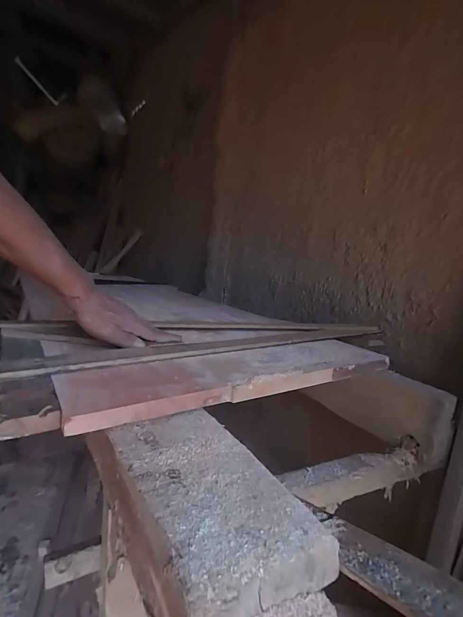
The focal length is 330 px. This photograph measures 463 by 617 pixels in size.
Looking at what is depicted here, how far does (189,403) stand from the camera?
1.247 ft

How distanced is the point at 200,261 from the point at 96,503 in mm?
1299

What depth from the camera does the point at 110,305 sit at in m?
0.482

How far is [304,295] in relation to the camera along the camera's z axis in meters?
1.128

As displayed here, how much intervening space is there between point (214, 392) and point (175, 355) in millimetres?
122

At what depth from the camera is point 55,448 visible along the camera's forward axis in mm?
1396

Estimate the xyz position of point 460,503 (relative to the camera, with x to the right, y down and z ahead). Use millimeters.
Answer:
(420, 357, 610)

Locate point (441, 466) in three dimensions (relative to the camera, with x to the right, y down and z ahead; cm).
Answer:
(41.4, 31.1, 65.5)

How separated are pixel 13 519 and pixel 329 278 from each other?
127.8cm

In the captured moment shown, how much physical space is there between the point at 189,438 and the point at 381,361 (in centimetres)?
37.0

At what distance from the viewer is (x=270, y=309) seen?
1226mm

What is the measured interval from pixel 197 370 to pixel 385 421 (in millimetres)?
449

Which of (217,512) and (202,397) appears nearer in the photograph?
(217,512)

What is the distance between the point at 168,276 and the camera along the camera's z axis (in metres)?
2.095

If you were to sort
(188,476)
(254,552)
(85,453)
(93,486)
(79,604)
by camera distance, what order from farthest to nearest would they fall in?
(85,453), (93,486), (79,604), (188,476), (254,552)

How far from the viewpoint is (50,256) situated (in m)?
0.430

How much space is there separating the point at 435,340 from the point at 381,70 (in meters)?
0.920

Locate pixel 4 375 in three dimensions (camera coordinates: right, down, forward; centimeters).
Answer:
(-25.7, 7.5, 37.7)

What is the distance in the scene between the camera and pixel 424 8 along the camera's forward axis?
93.6cm

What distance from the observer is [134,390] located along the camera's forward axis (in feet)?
1.254

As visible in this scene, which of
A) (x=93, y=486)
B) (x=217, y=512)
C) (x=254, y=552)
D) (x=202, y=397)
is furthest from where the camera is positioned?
(x=93, y=486)

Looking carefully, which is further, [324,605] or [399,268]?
[399,268]

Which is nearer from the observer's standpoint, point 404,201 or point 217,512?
point 217,512
